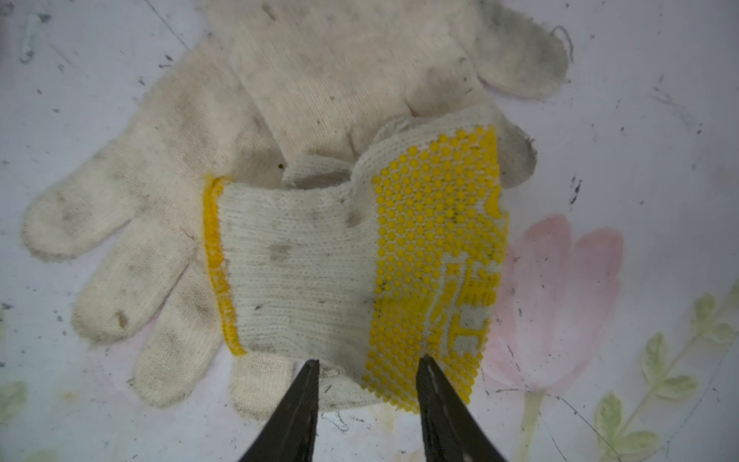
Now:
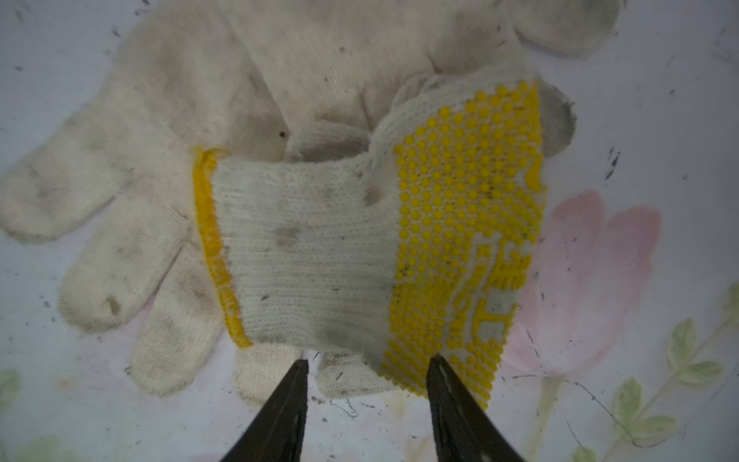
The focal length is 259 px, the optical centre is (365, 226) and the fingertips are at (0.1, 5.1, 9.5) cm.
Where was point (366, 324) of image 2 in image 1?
[348, 336]
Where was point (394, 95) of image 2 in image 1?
[375, 134]
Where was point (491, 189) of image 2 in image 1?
[455, 214]
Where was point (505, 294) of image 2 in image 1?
[476, 309]
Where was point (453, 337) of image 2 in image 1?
[431, 350]
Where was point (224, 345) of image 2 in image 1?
[222, 358]
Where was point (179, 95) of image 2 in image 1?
[193, 133]
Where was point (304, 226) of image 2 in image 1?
[294, 243]
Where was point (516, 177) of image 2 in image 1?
[476, 205]
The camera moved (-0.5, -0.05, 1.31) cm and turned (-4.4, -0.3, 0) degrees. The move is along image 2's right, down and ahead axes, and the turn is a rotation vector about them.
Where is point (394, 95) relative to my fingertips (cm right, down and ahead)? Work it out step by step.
Match in image 1: (375, 134)
Lens distortion: small
Corrected for the turn = (375, 134) rotated by (4.4, 0.3, 0) degrees = (377, 111)
Parallax in x = 377 - 394 = -17 px
Pixels from centre = 377 - 365 = 12 px
Depth = (focal length * move right - pixels from centre * move ahead) / parallax = (259 * (-0.5) - 12 * 1.31) / (-17) = (-129.5 - 15.72) / (-17) = -145.22 / (-17) = 8.5 cm
Right of the camera ≈ 0.9 cm
Down from the camera ≈ -4.0 cm
From the fingertips = (right, down, depth) - fingertips = (0.9, -4.0, 8.5) - (0.1, 5.1, 9.5) = (0.8, -9.1, -1.0) cm
Would the fingertips close on that exact spot? no
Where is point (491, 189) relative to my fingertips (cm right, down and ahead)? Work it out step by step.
Match in image 1: (455, 214)
Lens distortion: small
Corrected for the turn = (455, 214) rotated by (4.4, 0.3, 0) degrees = (457, 194)
Parallax in x = 457 - 491 = -34 px
Pixels from centre = 457 - 365 = 92 px
Depth = (focal length * move right - pixels from centre * move ahead) / parallax = (259 * (-0.5) - 92 * 1.31) / (-34) = (-129.5 - 120.52) / (-34) = -250.02 / (-34) = 7.4 cm
Right of the camera = (x - centre x) * depth / focal length = (491 - 365) * 7.4 / 259 = 3.6 cm
Down from the camera = (y - centre y) * depth / focal length = (189 - 226) * 7.4 / 259 = -1.1 cm
From the fingertips = (right, down, depth) - fingertips = (3.6, -1.1, 7.4) - (0.1, 5.1, 9.5) = (3.5, -6.2, -2.1) cm
Would the fingertips close on that exact spot? no
